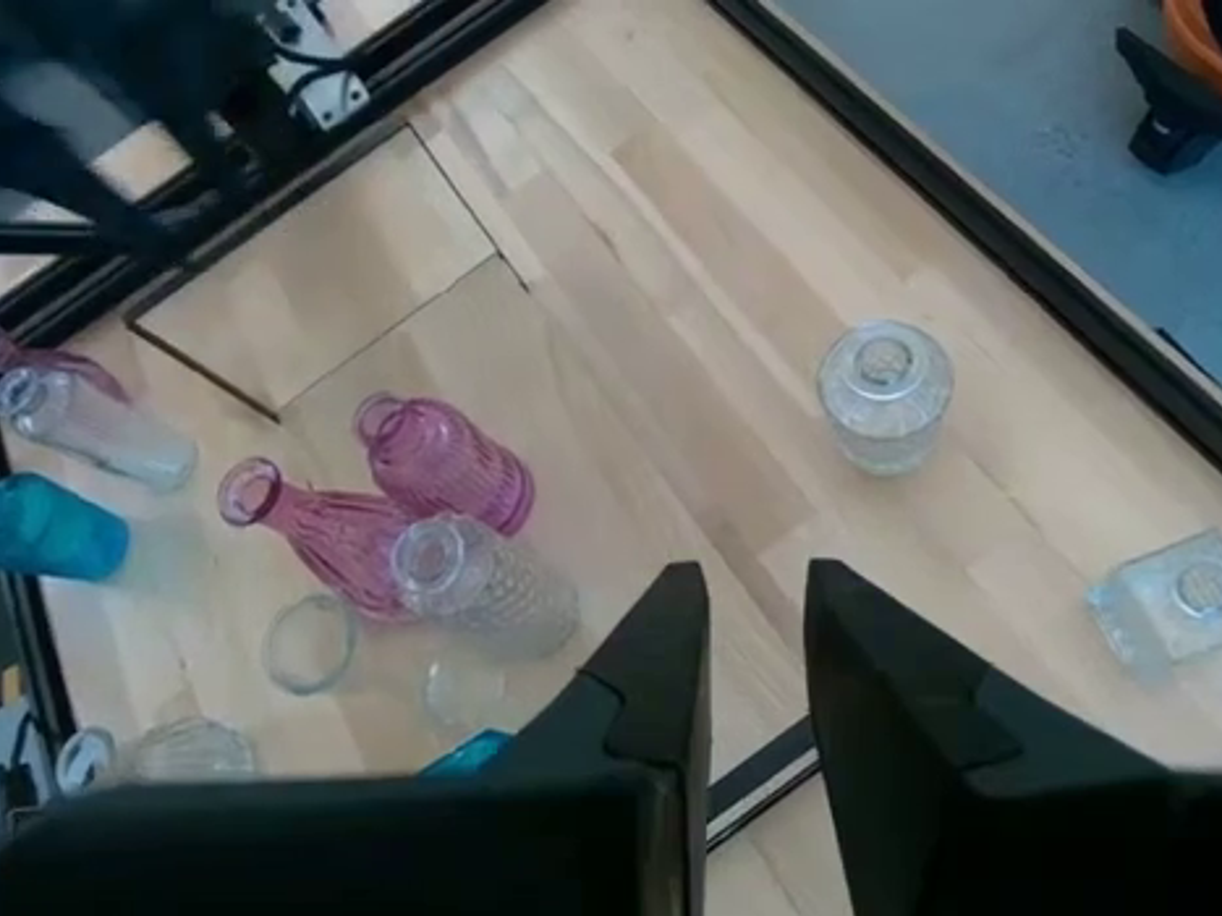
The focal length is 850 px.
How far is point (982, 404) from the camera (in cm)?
52.5
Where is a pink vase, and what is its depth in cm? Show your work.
Position in the image: (440, 467)
Edge pixels: (409, 511), (472, 421)
Size in pixels = √((472 − 409)² + (511 − 421)²) = 110 px
Physical size ≈ 5.9 cm
Depth = focal length × physical size ÷ size in pixels = 850 × 5.9 ÷ 110 = 45.6 cm
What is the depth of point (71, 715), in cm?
61.4
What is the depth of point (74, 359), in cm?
67.6
